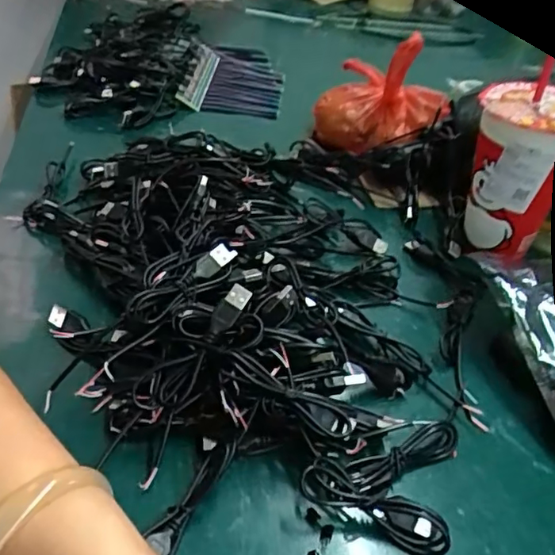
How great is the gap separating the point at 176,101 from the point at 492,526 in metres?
0.582

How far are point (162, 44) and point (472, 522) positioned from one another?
70.8 centimetres

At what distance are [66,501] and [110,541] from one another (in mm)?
23

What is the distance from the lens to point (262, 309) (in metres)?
0.344

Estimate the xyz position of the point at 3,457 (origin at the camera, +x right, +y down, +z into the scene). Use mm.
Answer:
(-101, 66, 205)

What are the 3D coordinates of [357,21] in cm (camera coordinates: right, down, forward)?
(15.8, -50.3, 108.8)

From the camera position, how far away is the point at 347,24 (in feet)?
3.512

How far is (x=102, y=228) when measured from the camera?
44.3 centimetres

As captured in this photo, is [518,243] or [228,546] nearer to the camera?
[228,546]

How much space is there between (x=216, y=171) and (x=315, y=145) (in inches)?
6.83

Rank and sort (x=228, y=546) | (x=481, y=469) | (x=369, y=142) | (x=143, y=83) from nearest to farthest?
(x=228, y=546) < (x=481, y=469) < (x=369, y=142) < (x=143, y=83)

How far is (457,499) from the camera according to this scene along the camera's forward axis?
0.311 meters

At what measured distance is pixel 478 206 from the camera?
0.483m

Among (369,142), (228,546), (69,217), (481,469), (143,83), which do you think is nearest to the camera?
(228,546)

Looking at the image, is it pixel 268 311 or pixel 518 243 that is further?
pixel 518 243

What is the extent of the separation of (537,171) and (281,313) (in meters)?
0.237

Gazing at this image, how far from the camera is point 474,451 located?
0.339 metres

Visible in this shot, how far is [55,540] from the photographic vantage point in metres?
0.185

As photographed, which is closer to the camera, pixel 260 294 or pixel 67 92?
pixel 260 294

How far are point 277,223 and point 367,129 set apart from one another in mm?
184

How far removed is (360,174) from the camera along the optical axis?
57.0 cm

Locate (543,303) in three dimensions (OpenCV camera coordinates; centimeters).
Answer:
(18.2, 1.8, 37.8)

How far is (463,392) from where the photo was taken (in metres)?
0.366
